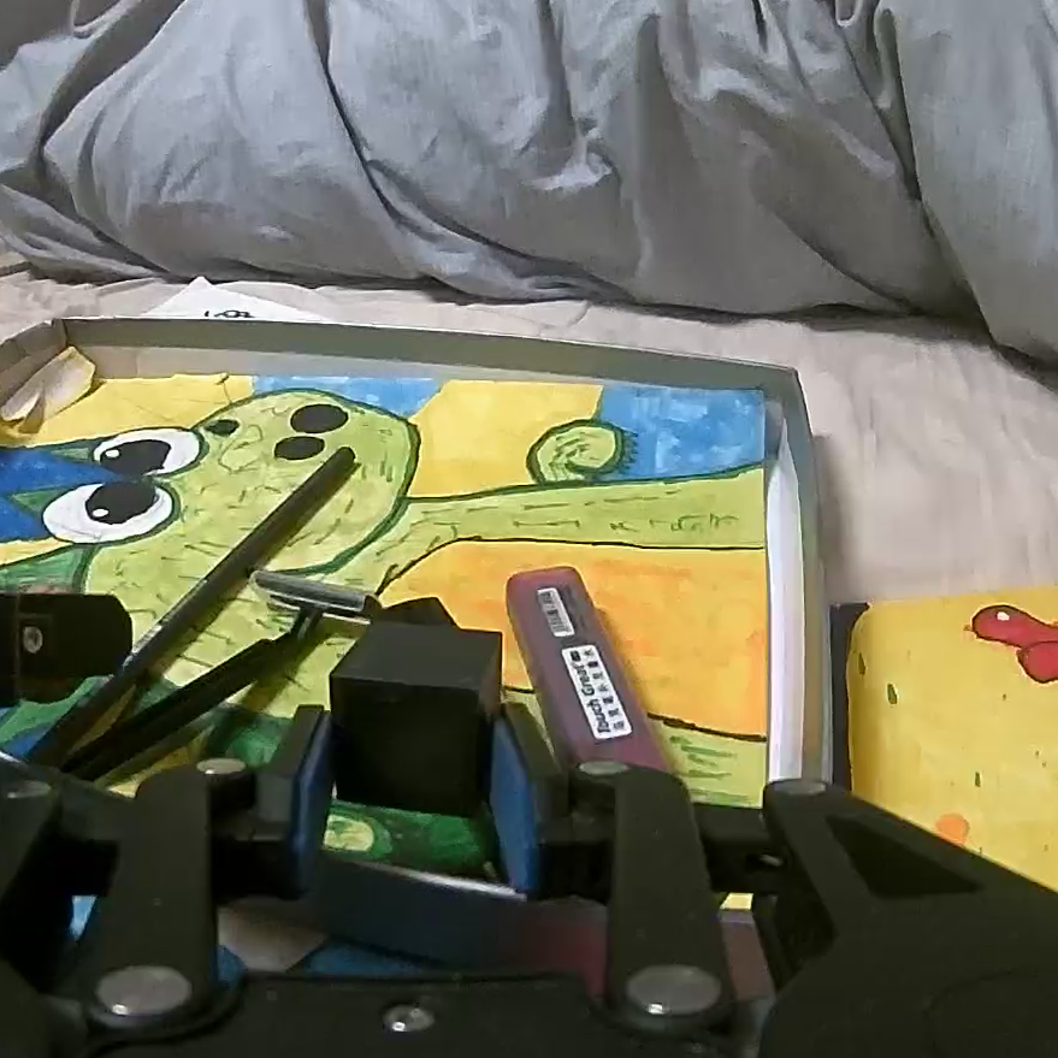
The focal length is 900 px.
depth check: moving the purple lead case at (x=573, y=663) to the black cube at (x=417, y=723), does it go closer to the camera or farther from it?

Closer.

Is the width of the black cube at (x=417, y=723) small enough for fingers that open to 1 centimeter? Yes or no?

No.

